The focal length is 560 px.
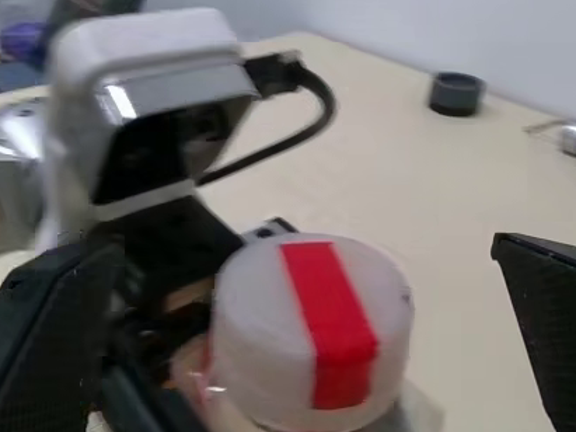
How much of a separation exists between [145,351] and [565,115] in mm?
646

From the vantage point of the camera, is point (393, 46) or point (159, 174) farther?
point (393, 46)

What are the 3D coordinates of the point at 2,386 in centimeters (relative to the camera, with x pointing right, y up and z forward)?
(-3.2, -1.9, 5.9)

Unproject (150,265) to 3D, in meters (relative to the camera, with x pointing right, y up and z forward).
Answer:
(-0.041, -0.015, 0.164)

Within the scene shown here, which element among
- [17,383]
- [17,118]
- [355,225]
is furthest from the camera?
[355,225]

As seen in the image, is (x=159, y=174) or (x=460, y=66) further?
(x=460, y=66)

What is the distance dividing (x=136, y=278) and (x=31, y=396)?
9.6cm

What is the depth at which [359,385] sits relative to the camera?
0.099 metres

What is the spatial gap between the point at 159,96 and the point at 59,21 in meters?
1.022

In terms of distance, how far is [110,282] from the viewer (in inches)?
3.64

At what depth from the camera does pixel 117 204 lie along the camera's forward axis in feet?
0.536

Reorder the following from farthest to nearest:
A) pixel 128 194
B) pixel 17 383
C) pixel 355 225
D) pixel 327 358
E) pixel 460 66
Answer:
pixel 460 66 → pixel 355 225 → pixel 128 194 → pixel 327 358 → pixel 17 383

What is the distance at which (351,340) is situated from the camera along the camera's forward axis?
0.311 feet

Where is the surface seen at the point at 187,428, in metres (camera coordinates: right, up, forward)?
(-0.022, -0.045, 0.117)

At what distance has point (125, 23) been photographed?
0.131 metres

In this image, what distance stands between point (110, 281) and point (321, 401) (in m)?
0.043

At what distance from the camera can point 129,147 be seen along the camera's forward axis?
13.6 centimetres

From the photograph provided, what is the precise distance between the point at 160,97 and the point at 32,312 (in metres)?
0.071

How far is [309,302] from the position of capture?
0.102 metres

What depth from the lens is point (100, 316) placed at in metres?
0.088

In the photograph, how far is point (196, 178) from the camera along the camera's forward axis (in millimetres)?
174

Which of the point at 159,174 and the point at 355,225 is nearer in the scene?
the point at 159,174

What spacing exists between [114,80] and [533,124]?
0.619 m
